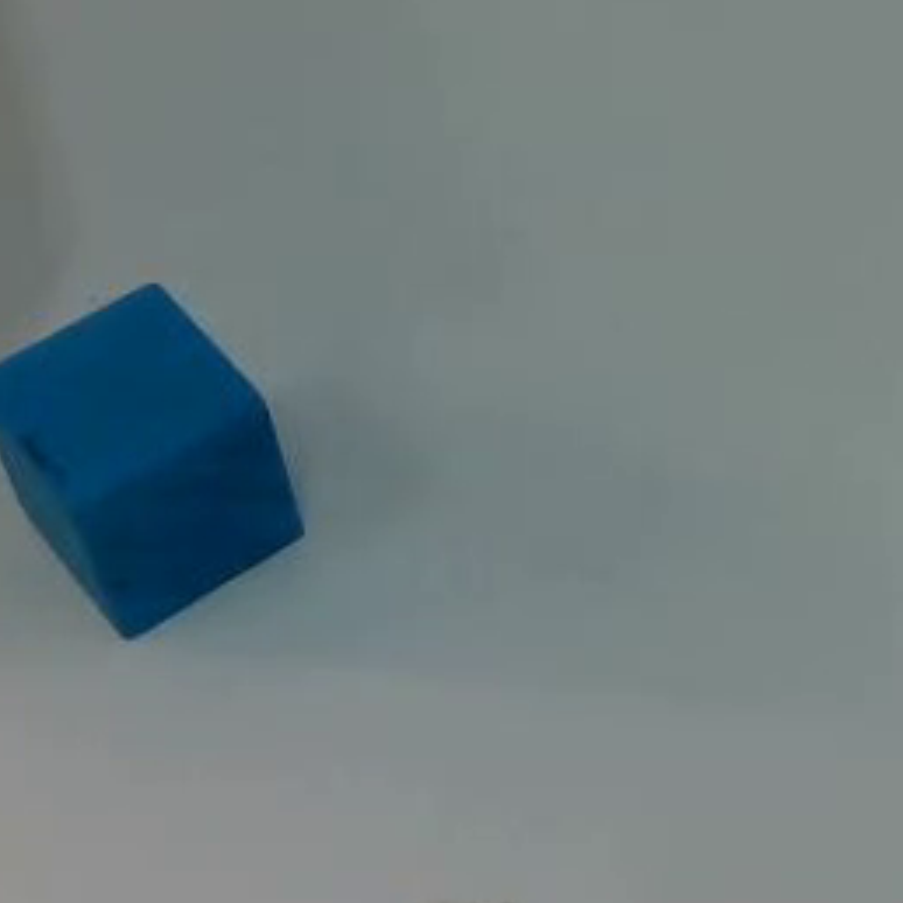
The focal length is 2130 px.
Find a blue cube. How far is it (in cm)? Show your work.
Location: (134, 439)
Edges: (67, 328), (221, 582)
Apparent span = √((221 − 67)² + (582 − 328)²) = 297 px
True span ≈ 6.7 cm
Depth = focal length × true span / apparent span = 2130 × 6.7 / 297 = 48.1 cm
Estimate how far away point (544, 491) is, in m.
0.507
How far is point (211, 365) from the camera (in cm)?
47.5
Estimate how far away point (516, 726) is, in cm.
46.4
